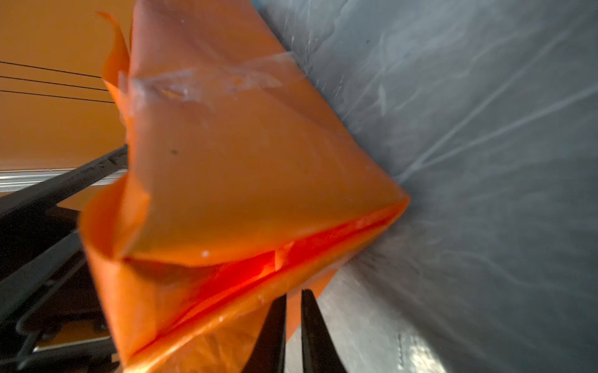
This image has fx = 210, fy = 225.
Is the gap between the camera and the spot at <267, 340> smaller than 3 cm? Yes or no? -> No.
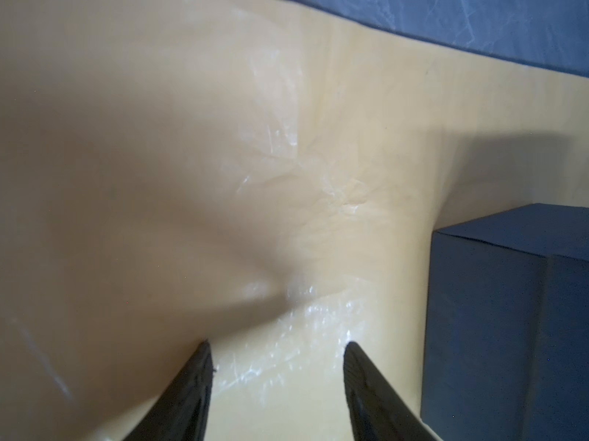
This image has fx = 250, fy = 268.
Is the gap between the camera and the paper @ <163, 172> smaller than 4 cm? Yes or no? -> No.
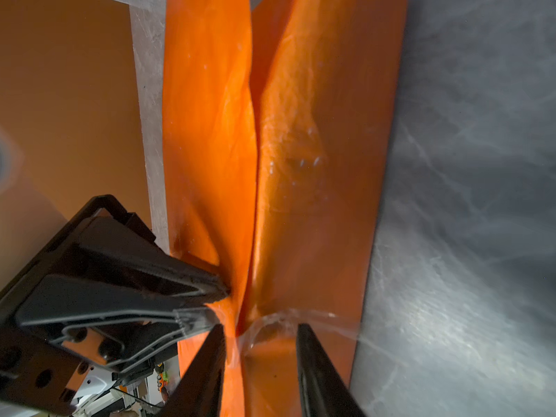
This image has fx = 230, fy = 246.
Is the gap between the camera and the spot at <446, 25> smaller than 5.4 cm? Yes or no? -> No.
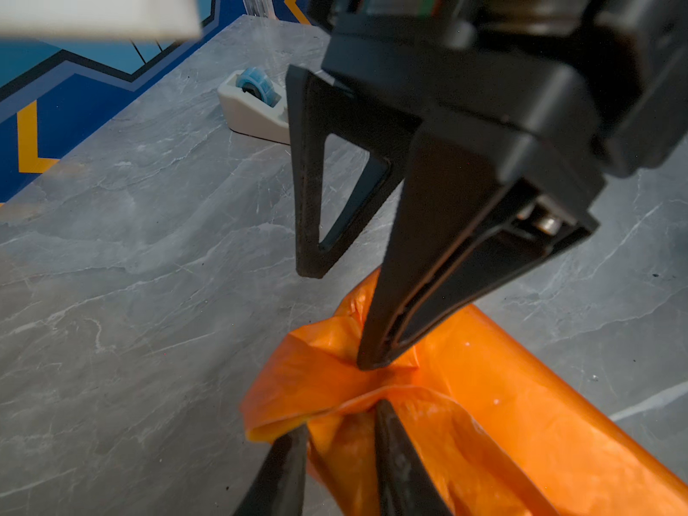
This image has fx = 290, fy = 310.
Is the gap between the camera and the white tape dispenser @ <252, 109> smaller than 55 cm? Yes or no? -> Yes.
